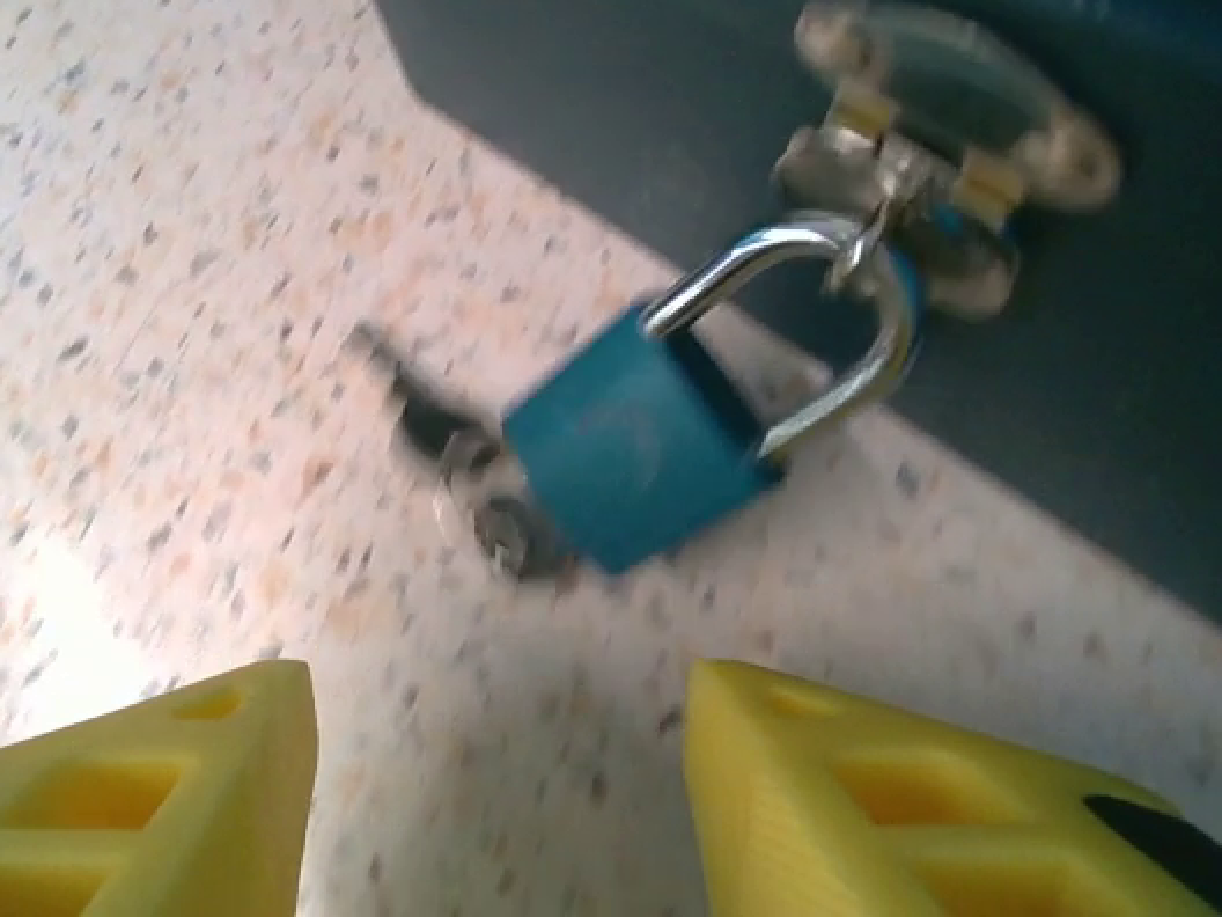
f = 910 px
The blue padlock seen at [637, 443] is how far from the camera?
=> about 9.7cm
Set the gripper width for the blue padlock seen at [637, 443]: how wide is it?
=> about 2.1cm
